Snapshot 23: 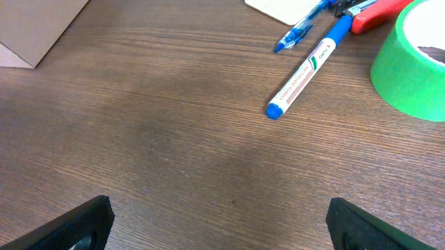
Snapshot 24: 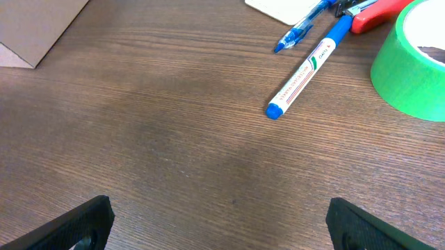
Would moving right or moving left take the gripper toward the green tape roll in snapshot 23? Right
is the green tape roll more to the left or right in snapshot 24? Right
